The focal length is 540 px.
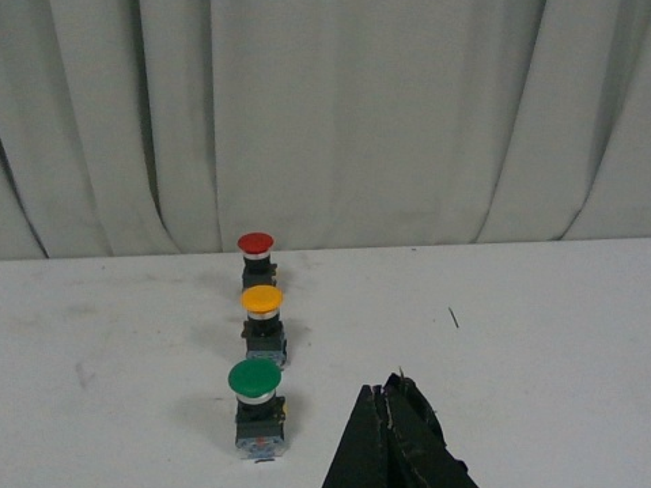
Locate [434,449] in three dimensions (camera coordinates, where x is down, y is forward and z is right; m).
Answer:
(0.030, 0.078, 0.016)

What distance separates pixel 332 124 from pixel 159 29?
0.661ft

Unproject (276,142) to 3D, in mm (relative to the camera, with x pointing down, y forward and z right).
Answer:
(-114, 616, -55)

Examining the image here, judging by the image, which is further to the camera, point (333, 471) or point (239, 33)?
point (239, 33)

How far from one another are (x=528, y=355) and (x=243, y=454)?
0.289 metres

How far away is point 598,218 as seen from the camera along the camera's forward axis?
0.706 meters

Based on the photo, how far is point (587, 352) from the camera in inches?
20.70

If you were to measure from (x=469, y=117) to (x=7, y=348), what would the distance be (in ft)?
1.809

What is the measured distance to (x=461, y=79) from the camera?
0.597 m

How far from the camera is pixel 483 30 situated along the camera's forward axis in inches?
22.61

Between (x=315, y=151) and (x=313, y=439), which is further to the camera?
(x=315, y=151)

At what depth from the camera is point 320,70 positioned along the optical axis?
578mm

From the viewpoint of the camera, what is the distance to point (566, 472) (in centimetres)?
40.0

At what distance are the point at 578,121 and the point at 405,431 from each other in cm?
63.0

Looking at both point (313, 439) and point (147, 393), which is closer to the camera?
point (313, 439)

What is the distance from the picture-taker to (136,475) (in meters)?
0.397

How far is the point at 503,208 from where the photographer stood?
0.684 meters

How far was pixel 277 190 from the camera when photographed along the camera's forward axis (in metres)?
0.652

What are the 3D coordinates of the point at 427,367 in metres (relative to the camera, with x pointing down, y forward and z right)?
(0.117, 0.507, 0.096)

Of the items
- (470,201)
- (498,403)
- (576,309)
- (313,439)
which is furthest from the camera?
(470,201)

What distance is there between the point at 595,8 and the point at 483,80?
0.125m

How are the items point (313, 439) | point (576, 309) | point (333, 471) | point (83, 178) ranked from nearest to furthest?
point (333, 471), point (313, 439), point (576, 309), point (83, 178)

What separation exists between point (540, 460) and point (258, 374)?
0.746ft
